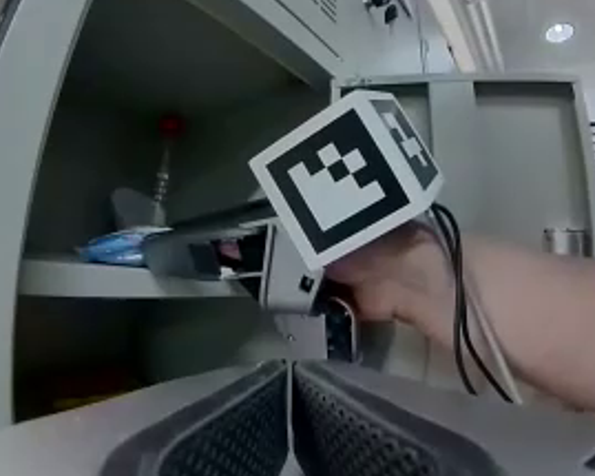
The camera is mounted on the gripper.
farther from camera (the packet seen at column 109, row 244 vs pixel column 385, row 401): the packet seen at column 109, row 244
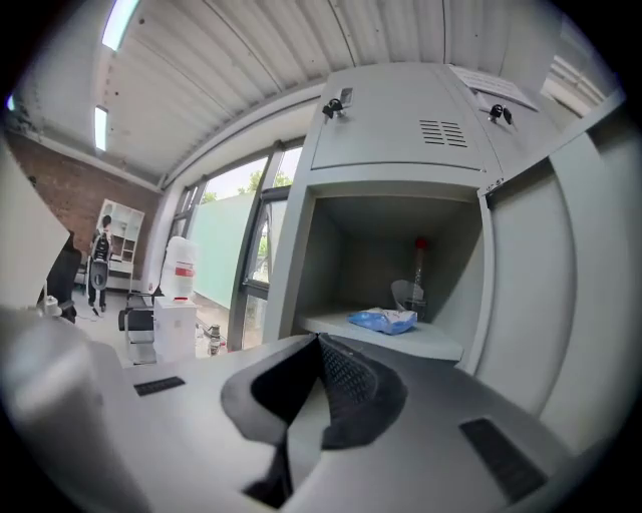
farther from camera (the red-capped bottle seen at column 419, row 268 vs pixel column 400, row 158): the red-capped bottle seen at column 419, row 268
